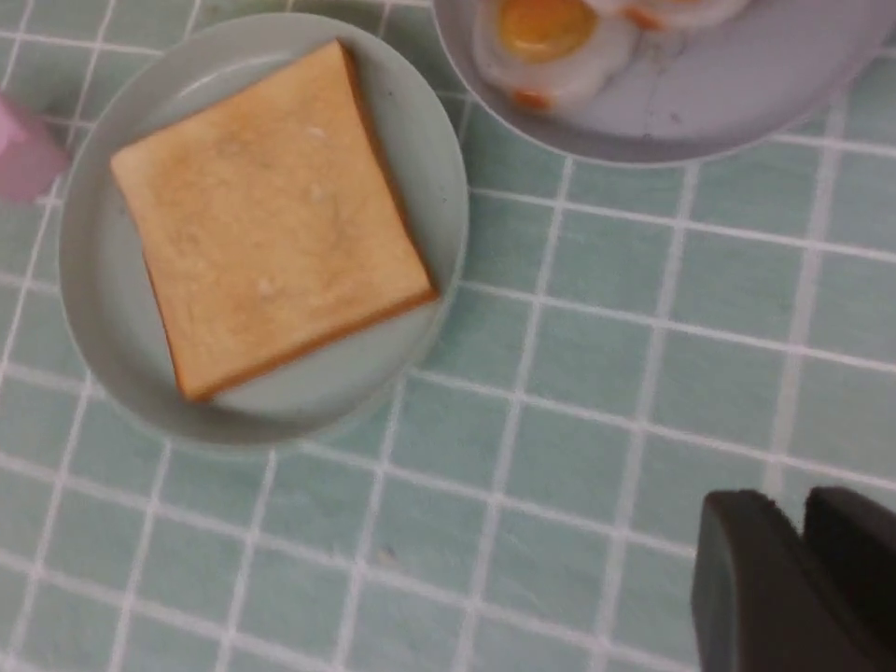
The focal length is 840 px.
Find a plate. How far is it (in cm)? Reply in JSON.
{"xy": [335, 381], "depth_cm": 35.2}
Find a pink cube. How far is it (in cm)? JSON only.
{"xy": [7, 157], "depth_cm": 38.1}
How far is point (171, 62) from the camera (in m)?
0.391
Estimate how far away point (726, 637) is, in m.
0.085
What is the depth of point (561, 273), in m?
0.343
